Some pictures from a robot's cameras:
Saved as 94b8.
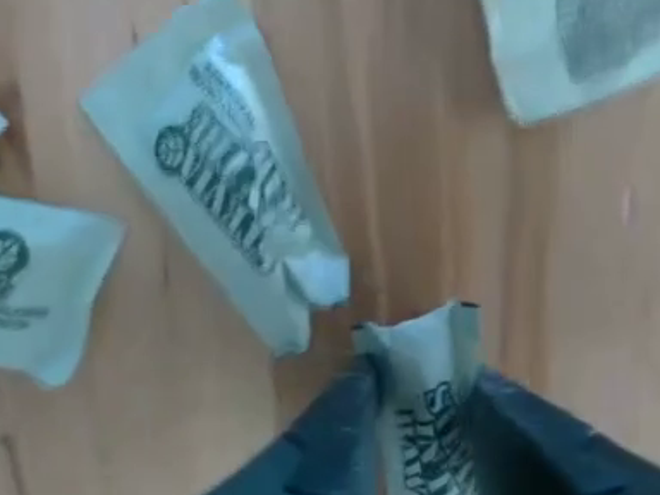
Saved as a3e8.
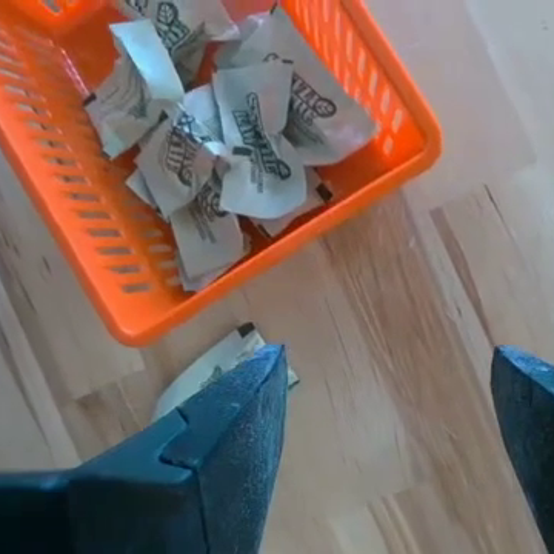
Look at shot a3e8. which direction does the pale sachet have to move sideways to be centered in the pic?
Right.
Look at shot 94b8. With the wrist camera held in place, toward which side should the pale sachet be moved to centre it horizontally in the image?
Right.
